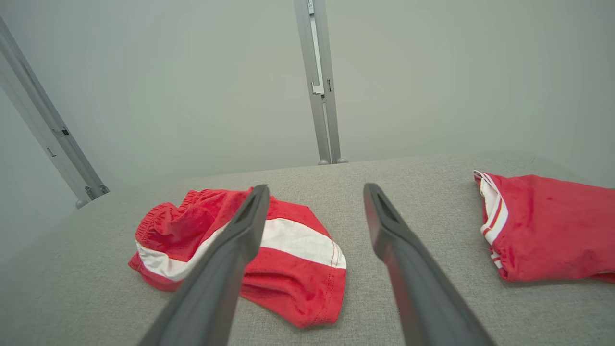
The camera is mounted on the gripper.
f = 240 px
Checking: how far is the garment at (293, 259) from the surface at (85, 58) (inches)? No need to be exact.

Around 39 inches.

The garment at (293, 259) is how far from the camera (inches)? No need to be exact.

Around 10 inches.

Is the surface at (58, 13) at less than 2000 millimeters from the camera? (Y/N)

Y.

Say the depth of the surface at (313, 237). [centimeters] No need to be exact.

Around 27 centimeters.

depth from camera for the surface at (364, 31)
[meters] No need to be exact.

Around 0.64 meters.

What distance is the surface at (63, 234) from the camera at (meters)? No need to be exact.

Around 0.45 meters.

